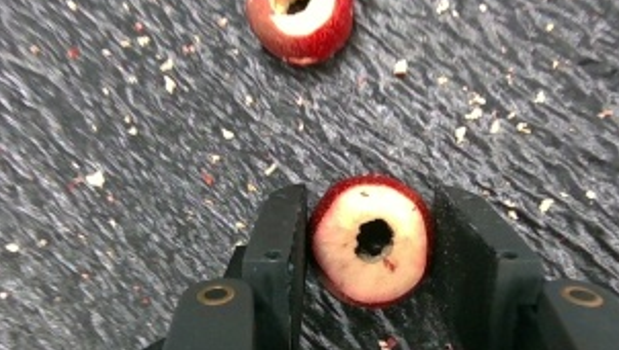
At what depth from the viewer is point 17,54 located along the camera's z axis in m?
0.134

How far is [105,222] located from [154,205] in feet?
0.050

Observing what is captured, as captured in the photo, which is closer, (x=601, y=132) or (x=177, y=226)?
(x=601, y=132)

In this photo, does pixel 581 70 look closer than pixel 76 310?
Yes

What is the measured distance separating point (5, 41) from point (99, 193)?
0.052 m

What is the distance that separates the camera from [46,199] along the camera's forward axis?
13.3 cm

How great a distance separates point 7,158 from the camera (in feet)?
0.437

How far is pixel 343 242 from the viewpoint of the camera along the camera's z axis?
83 mm

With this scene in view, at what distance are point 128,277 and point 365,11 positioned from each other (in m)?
0.101

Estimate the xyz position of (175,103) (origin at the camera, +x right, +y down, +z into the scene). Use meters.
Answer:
(-0.039, -0.021, 0.133)

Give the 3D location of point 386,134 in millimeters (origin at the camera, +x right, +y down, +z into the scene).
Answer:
(21, -11, 122)

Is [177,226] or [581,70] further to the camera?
[177,226]

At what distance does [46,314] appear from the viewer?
12.9cm

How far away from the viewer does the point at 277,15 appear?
0.369 ft

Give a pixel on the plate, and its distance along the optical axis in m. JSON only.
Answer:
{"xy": [564, 91], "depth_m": 0.110}

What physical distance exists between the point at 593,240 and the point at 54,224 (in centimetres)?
14.6

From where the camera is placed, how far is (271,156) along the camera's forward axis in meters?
0.128

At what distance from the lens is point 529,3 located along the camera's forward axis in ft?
0.368

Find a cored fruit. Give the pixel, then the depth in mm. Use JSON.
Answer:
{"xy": [369, 240], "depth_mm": 87}
